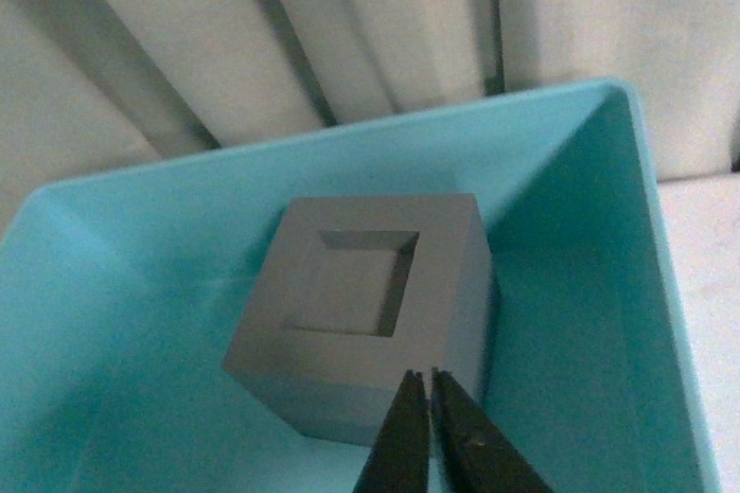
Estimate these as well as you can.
Operator: What lateral offset do the fingertips have to make up to be aligned with the blue box at pixel (82, 450)? Use a full sentence.
Robot: The lateral offset of the blue box at pixel (82, 450) from the gripper fingertips is 17.3 centimetres left.
Operator: what is distance of the square-recess gray cube at pixel (377, 287) to the camera
Use a full sentence.
Robot: The square-recess gray cube at pixel (377, 287) lies at roughly 23.7 centimetres from the camera.
Operator: My hand camera: how far up or down to the blue box at pixel (82, 450) from my aim? Use a full sentence.
Robot: The gripper's vertical error to the blue box at pixel (82, 450), expressed in its own frame, is 20.3 centimetres down.
